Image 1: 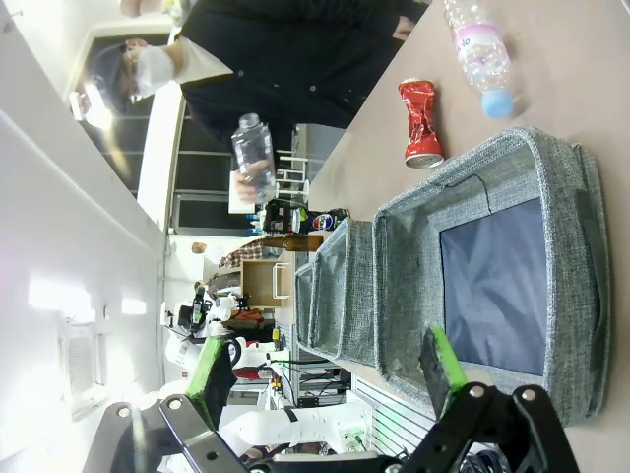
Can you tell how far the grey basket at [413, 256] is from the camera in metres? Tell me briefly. Approximately 0.47 meters.
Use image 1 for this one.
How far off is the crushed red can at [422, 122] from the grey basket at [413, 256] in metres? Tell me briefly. ~0.18 meters
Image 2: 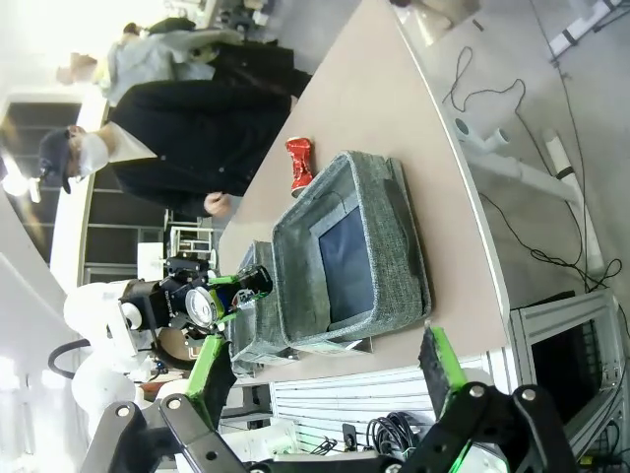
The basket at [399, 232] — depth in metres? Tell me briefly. 0.43 meters, roughly.
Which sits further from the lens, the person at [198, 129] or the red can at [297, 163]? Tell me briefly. The person, it's more distant.
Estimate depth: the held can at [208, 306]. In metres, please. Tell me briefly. Approximately 0.46 meters.
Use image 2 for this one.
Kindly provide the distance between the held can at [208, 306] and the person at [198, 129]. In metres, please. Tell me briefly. 0.76 meters or so.
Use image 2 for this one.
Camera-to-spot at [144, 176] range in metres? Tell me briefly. Close to 1.07 meters.
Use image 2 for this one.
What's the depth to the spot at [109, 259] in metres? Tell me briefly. 5.05 meters or so.
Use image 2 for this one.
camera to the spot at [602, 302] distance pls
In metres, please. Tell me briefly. Estimated at 0.71 meters.
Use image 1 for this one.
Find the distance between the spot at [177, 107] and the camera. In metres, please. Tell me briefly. Looks like 5.22 meters.
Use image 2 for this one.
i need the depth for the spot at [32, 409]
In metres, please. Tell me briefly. Around 2.38 meters.
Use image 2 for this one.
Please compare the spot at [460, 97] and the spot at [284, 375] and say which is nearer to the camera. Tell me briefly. Pretty sure it's the spot at [284, 375].
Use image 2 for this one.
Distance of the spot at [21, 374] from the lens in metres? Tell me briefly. That's 2.31 meters.
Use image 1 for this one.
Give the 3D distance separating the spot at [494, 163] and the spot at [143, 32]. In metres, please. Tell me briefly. Just about 5.94 meters.
